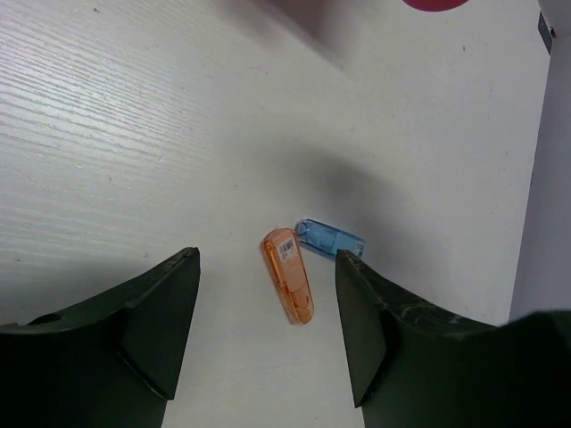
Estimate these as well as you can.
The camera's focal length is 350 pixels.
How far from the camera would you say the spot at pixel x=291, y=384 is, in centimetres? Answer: around 29.9 centimetres
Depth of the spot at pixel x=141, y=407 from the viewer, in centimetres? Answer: around 8.9 centimetres
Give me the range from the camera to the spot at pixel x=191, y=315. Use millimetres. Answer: around 135 millimetres
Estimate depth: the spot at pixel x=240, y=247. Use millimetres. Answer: around 251 millimetres
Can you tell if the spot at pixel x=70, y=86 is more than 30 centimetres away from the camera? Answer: no
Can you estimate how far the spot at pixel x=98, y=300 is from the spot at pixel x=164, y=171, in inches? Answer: around 5.2 inches
